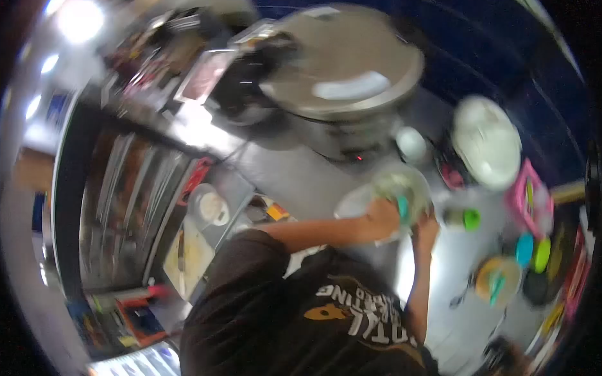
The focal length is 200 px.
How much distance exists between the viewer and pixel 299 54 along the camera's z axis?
0.364 metres

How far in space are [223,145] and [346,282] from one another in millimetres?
722

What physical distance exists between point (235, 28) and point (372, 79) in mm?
1179

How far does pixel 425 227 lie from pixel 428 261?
82 millimetres

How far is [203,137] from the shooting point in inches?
31.41

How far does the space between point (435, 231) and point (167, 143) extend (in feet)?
3.025

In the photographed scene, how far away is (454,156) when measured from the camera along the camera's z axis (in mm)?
396

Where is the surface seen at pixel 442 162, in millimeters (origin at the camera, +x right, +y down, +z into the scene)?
(434, -77, 488)

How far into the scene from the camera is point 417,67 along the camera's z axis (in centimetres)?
28.9

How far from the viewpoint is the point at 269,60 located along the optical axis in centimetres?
35.7

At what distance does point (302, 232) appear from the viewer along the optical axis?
1.170ft

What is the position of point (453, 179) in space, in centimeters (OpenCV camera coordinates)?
(45.3, -2.6, 45.7)

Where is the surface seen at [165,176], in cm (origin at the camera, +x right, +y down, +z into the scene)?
(-54.7, -4.8, 66.4)

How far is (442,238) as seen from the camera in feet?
1.735

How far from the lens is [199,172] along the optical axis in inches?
28.96

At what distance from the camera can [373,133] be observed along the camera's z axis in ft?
1.517
